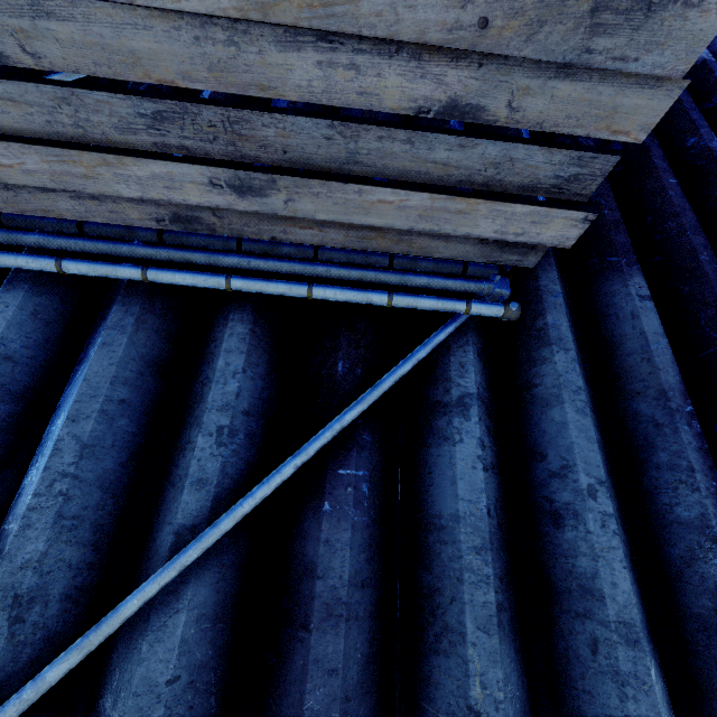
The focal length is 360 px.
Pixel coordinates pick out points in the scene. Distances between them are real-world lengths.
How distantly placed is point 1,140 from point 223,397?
111cm

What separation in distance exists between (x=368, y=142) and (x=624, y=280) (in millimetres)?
1634

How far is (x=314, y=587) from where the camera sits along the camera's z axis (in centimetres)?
119

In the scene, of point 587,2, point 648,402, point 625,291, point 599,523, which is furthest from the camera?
point 625,291

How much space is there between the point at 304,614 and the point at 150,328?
4.26 feet

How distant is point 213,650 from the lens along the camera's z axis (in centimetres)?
115

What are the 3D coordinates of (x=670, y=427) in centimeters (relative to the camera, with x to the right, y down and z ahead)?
(137, 30, 158)

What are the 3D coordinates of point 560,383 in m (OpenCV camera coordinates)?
(0.91, 0.11, 1.61)

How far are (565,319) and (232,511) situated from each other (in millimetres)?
1698

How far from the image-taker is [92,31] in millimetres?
929

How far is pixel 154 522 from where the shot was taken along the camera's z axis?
1315 mm

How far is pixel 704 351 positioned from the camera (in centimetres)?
188

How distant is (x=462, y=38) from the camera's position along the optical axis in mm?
892

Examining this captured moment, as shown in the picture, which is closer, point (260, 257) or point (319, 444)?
point (319, 444)

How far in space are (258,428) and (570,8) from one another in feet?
5.15

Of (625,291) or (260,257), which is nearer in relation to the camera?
(260,257)

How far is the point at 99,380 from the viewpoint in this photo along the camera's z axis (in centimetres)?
143

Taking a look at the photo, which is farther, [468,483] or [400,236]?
[400,236]

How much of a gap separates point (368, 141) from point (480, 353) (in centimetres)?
103

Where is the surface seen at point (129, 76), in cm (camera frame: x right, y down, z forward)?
(-65, -80, 102)

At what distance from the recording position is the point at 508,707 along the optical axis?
110cm

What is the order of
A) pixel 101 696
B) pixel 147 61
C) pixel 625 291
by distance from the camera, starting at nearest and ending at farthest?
1. pixel 147 61
2. pixel 101 696
3. pixel 625 291

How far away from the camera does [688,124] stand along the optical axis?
8.96 ft
